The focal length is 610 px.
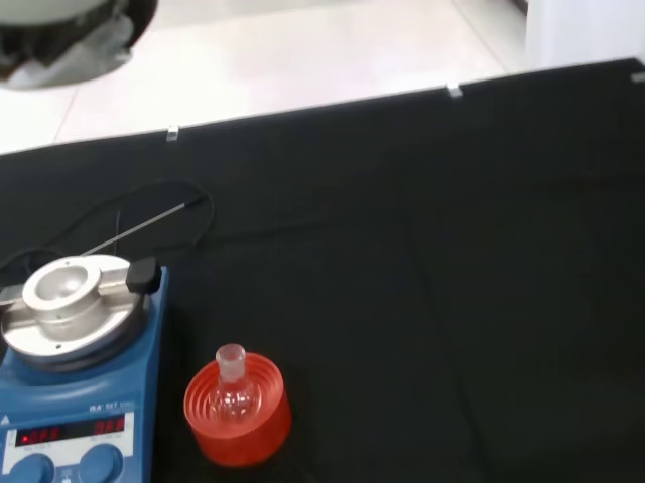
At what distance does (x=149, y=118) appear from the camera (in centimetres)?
273.4

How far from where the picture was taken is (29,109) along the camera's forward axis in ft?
9.364

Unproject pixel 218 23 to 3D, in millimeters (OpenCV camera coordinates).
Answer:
(-609, -1255, 3549)

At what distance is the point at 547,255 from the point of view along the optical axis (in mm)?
744

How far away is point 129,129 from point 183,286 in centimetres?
209.1

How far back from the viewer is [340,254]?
788 millimetres

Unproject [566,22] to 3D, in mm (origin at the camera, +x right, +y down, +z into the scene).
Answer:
(540, -491, 1386)

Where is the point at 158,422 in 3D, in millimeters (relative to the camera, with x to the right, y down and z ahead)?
(-167, 182, 623)

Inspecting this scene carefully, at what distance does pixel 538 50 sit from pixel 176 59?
217.1 cm

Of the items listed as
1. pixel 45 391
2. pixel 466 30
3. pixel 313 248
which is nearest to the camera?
pixel 45 391

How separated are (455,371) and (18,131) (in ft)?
8.515

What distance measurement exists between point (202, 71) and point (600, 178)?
253.3cm

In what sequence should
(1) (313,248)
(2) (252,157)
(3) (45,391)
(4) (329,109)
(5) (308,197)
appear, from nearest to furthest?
(3) (45,391) < (1) (313,248) < (5) (308,197) < (2) (252,157) < (4) (329,109)

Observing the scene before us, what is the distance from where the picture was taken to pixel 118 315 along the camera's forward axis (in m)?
0.619

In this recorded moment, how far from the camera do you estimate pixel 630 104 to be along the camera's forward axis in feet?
3.240

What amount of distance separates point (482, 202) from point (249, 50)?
261.9cm

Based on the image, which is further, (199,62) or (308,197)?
(199,62)

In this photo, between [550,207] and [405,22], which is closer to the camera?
[550,207]

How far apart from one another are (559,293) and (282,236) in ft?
1.157

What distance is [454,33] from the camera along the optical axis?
10.171ft

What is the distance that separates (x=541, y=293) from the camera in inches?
27.50

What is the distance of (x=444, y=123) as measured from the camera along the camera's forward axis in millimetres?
1007

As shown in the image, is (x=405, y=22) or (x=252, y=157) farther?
(x=405, y=22)
